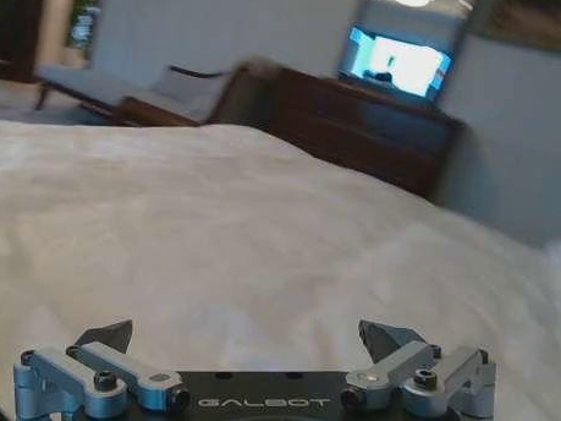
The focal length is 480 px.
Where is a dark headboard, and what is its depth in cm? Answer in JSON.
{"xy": [358, 130], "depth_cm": 286.5}
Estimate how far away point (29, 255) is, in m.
0.441
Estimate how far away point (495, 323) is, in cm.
57.9
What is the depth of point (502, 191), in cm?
295.1
